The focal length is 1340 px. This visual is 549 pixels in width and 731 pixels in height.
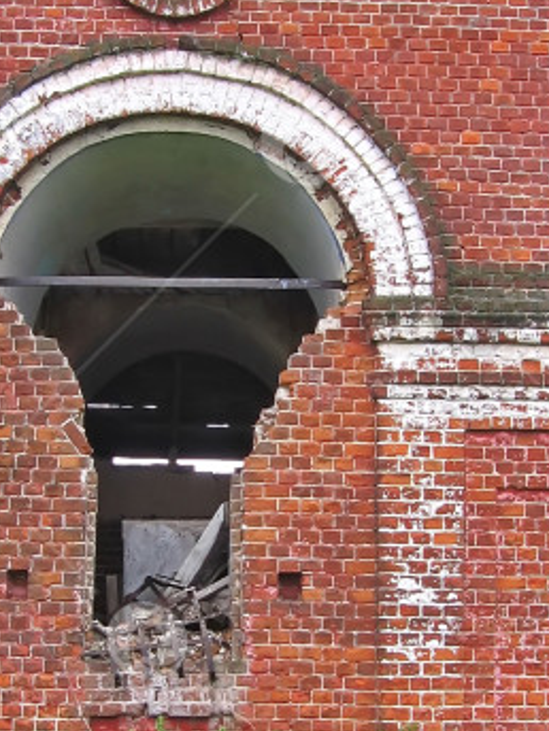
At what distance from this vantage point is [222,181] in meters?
8.60

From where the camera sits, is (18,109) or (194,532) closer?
(18,109)

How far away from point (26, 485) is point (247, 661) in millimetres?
1534

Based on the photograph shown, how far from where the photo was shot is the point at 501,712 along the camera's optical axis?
701cm

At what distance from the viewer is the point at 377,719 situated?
22.9 ft

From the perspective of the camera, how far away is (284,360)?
10.7 m

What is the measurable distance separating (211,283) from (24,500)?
168 cm

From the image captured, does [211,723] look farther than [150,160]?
No

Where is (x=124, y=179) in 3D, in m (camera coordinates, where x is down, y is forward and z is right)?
(-1.16, 8.62, -0.94)

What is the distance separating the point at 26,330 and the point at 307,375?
157cm

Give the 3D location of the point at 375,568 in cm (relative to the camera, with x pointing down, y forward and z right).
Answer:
(109, 716, 54)

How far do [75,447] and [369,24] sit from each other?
9.64 ft

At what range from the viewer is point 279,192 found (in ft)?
27.1

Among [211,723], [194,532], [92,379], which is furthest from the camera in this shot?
[92,379]

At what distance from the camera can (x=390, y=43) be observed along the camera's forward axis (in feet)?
25.9

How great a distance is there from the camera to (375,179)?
7650 mm

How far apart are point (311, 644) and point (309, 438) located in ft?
3.70

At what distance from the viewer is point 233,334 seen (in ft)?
36.7

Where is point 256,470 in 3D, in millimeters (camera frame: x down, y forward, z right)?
(574, 7297, -99)

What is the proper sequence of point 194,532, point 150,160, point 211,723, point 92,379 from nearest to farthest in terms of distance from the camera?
point 211,723, point 150,160, point 194,532, point 92,379

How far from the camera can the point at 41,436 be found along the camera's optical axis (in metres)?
7.34

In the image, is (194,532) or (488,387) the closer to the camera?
(488,387)

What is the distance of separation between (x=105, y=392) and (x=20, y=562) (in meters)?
5.42
